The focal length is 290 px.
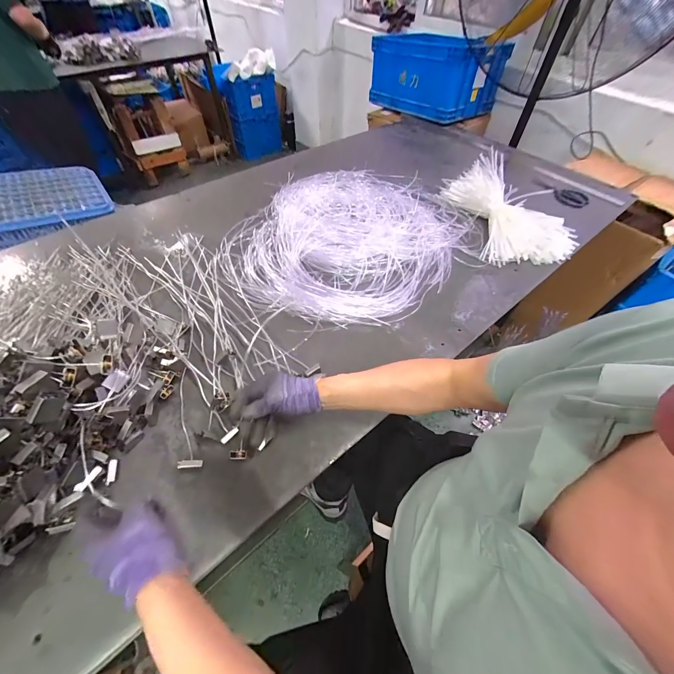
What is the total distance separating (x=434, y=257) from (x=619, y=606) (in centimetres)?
73.6

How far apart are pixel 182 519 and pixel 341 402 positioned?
307 millimetres

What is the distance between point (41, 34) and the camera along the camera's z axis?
1.432m

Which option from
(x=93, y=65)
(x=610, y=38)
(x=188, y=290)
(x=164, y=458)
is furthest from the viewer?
(x=93, y=65)

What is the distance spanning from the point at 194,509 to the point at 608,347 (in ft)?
1.836

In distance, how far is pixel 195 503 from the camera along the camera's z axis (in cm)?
46.4

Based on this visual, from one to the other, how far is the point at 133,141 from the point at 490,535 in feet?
9.787

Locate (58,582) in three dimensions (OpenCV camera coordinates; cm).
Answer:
(-38.0, 33.5, 40.0)

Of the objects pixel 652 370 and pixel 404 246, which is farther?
pixel 404 246

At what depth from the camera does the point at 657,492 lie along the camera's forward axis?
15.0cm

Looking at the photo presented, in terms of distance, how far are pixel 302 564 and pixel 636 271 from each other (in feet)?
4.953

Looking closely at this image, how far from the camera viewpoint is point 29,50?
1.400 m

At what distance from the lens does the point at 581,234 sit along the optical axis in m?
0.956

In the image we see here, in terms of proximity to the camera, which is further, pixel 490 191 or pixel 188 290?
pixel 490 191

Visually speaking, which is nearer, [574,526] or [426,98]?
[574,526]

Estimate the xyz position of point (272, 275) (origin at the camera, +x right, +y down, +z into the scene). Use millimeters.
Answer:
(-155, -148, 712)

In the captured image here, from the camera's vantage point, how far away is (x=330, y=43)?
2.112 m

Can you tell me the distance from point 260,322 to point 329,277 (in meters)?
0.217

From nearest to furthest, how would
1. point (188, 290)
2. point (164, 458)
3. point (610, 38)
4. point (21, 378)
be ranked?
point (21, 378)
point (164, 458)
point (188, 290)
point (610, 38)

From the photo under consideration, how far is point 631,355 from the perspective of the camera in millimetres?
219

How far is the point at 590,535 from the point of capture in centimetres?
15.8

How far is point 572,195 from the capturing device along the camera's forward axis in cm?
99.0

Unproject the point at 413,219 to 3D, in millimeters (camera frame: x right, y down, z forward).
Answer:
(215, -329, 826)
